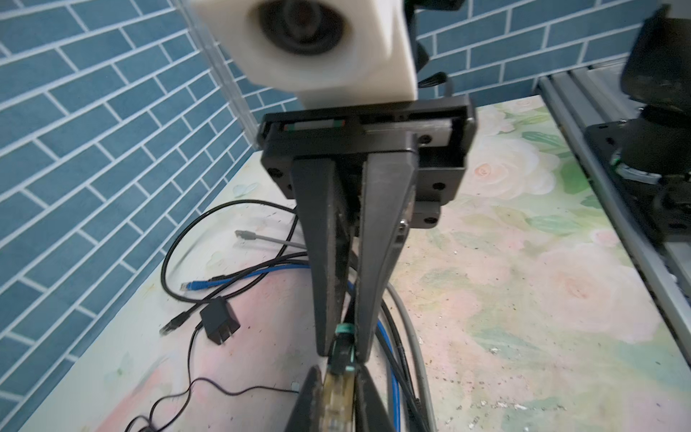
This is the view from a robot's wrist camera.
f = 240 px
| the grey plug at (245, 234) horizontal side vs hand | Left. |
| the blue plug at (193, 286) left-right relation to gripper | Left. |
| jaw tips to the grey plug at (245, 234) forward along the approach axis | 351 mm. |
